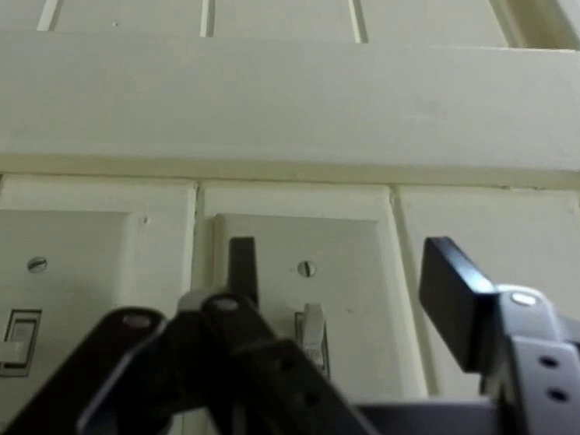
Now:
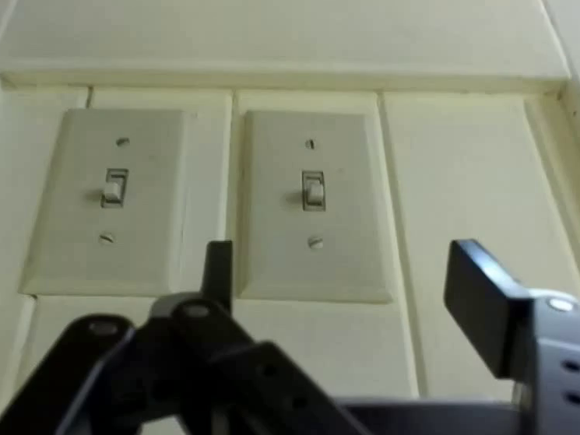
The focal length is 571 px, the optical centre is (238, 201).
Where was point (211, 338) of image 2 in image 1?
on the gripper
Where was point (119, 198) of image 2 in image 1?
[23, 361]
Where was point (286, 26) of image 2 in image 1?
[268, 95]
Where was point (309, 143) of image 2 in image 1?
[302, 263]
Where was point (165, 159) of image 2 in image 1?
[97, 291]
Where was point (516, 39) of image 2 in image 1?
[567, 119]
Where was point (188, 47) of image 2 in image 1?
[135, 123]
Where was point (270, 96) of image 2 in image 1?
[247, 191]
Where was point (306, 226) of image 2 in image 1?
hidden
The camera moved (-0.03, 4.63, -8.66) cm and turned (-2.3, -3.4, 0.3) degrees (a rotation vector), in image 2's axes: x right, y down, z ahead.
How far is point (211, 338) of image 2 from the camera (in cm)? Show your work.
Match in image 1: it moves with the camera, so can't triangulate
Estimated depth ≈ 11.1 cm
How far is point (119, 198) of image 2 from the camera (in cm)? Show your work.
Match in image 1: (23, 361)
Lens distortion: small
Without the rotation = (23, 361) rotated by (2.3, 3.4, -0.3) degrees = (64, 335)
Parallax in y = 335 − 198 = 137 px
Pixels from centre = 335 − 201 = 134 px
Depth = (focal length × move down − pixels from centre × move ahead) ÷ parallax = (571 × 4.63 − 134 × (-8.66)) ÷ 137 = (2643.73 − (-1160.44)) ÷ 137 = 3804.17 ÷ 137 = 27.8 cm
